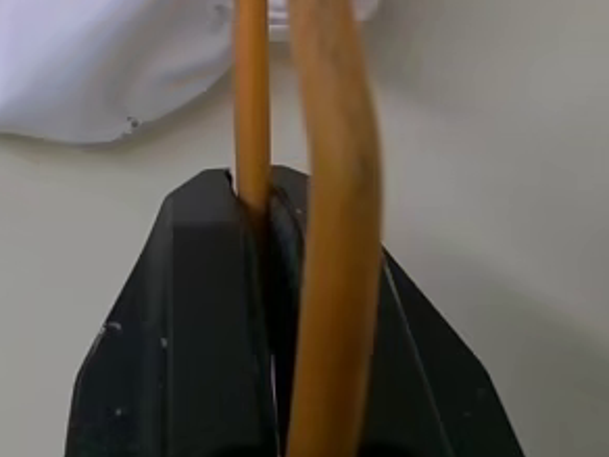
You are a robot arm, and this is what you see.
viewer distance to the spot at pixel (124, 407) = 6 cm.
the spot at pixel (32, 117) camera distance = 18 cm.
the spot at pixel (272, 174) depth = 9 cm.
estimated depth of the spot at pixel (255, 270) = 7 cm.
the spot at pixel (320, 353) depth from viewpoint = 7 cm.
